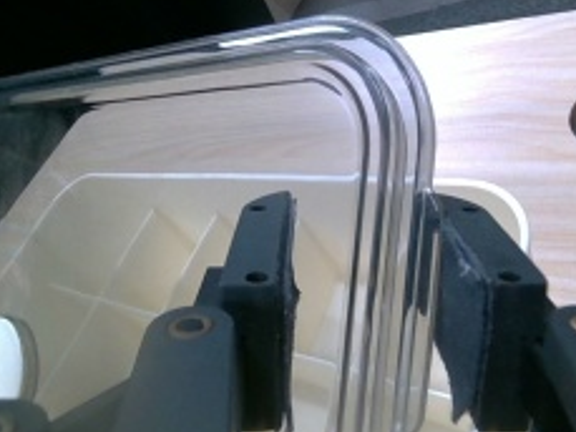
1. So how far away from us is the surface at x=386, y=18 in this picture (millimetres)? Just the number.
1587
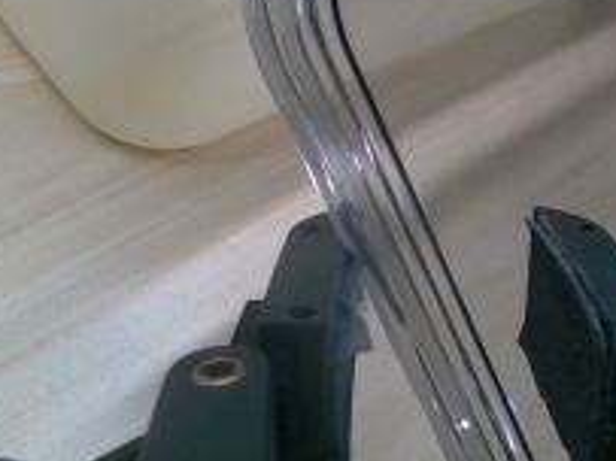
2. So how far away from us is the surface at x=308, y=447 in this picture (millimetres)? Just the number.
78
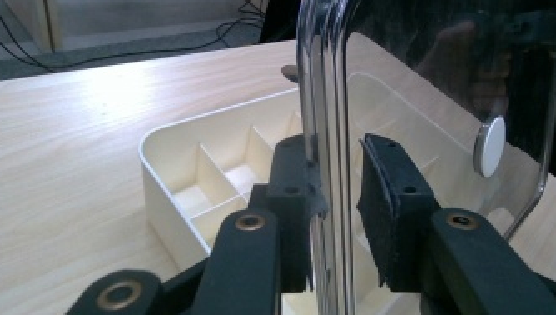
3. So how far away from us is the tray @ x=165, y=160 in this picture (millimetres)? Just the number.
301
